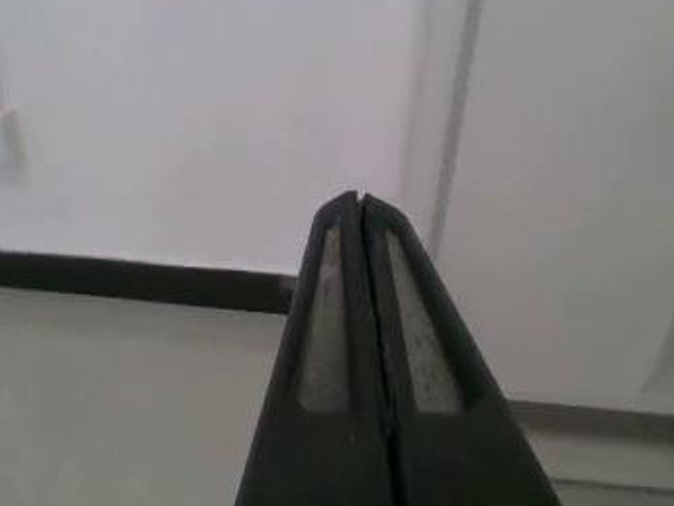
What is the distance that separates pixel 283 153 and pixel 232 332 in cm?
23.4

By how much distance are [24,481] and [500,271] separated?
20.14 inches

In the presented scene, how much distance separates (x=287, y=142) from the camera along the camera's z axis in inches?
28.18

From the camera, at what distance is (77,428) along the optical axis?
686mm

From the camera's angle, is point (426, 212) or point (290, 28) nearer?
point (426, 212)

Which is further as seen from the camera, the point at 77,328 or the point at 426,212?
the point at 77,328

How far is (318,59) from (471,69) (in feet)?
0.908

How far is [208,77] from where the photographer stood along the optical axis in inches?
26.78

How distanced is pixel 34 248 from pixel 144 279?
0.148 meters

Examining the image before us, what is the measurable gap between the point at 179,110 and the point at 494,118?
15.27 inches

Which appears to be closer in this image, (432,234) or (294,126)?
(432,234)

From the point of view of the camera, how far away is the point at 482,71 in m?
0.426

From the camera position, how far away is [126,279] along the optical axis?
812 mm

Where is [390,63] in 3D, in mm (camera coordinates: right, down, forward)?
(56, -196, 663)

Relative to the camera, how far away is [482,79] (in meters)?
0.429

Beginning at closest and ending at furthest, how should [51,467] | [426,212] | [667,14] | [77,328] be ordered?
[667,14] → [426,212] → [51,467] → [77,328]

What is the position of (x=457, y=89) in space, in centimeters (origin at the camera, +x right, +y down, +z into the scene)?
(8.1, -11.0, 43.2)

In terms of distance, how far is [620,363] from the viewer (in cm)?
57.6

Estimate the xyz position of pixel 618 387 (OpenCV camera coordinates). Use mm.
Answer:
(255, 122, 594)

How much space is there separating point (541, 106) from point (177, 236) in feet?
1.611

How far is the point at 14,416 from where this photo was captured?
691 millimetres

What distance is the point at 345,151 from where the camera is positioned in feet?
2.356

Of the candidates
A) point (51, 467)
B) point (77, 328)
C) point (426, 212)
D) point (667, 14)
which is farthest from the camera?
point (77, 328)
